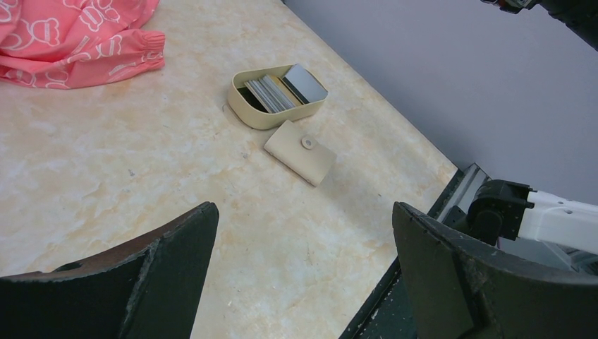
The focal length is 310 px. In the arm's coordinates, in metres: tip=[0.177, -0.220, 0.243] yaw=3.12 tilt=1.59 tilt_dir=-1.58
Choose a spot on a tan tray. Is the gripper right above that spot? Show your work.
Tan tray: at (262, 120)
Where the gripper would land: (214, 326)
Error right in the image ≈ 0.013 m
Error up in the image ≈ 0.291 m
Image right, in the arm's axes = (cos(yaw), sin(yaw)) = (cos(3.12), sin(3.12)) = (-1.000, 0.022)
Image up, in the arm's axes = (-sin(yaw), cos(yaw)) = (-0.022, -1.000)
Move = error right · image right + error up · image up = 0.013 · (-1.000, 0.022) + 0.291 · (-0.022, -1.000) = (-0.019, -0.291) m
New position = tip + move = (0.177, -0.220) + (-0.019, -0.291) = (0.158, -0.511) m
Distance to move = √((-0.019)² + (-0.291)²) = 0.292 m
Lined up (within 0.02 m)? 0.292 ≥ 0.02, so no
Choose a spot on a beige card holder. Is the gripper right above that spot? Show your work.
Beige card holder: at (293, 146)
Where the gripper would land: (214, 326)
Error right in the image ≈ 0.069 m
Error up in the image ≈ 0.263 m
Image right, in the arm's axes = (cos(yaw), sin(yaw)) = (cos(3.12), sin(3.12)) = (-1.000, 0.022)
Image up, in the arm's axes = (-sin(yaw), cos(yaw)) = (-0.022, -1.000)
Move = error right · image right + error up · image up = 0.069 · (-1.000, 0.022) + 0.263 · (-0.022, -1.000) = (-0.075, -0.261) m
New position = tip + move = (0.177, -0.220) + (-0.075, -0.261) = (0.102, -0.481) m
Distance to move = √((-0.075)² + (-0.261)²) = 0.272 m
Lined up (within 0.02 m)? 0.272 ≥ 0.02, so no
